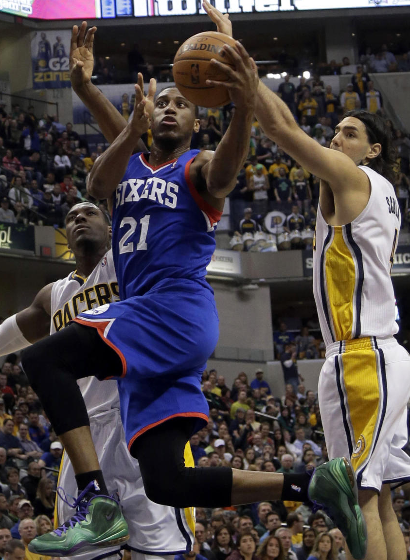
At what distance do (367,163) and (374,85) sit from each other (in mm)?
25595

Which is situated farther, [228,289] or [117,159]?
[228,289]

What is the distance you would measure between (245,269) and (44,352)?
21.0m

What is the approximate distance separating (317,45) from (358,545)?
31471mm

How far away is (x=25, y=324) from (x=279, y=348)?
1983 centimetres

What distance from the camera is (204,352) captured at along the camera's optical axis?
4.30 m

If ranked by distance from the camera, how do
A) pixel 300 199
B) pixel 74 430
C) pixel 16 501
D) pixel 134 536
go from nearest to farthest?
pixel 74 430, pixel 134 536, pixel 16 501, pixel 300 199

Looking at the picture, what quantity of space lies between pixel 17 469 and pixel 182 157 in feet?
27.4

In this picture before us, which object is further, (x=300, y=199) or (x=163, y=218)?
(x=300, y=199)

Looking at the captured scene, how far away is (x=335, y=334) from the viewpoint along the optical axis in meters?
4.75

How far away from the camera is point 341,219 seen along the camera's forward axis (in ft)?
15.7

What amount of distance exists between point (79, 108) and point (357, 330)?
24.3 metres

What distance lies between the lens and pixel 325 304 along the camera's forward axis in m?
4.79

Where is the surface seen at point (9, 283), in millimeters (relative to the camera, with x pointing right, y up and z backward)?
(-5086, -89, -23919)

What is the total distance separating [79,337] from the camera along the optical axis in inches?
158

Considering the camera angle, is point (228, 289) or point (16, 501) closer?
point (16, 501)

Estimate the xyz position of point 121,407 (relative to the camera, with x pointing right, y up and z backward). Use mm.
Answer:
(-398, -610, -4390)

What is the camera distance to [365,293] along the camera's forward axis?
4.71 meters

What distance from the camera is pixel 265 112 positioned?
4.47 metres

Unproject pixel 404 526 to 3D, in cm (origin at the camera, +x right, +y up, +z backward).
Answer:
(273, -338, -1255)

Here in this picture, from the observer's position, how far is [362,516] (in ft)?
13.0

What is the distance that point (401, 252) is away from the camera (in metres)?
25.1

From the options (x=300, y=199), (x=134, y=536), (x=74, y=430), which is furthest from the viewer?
(x=300, y=199)
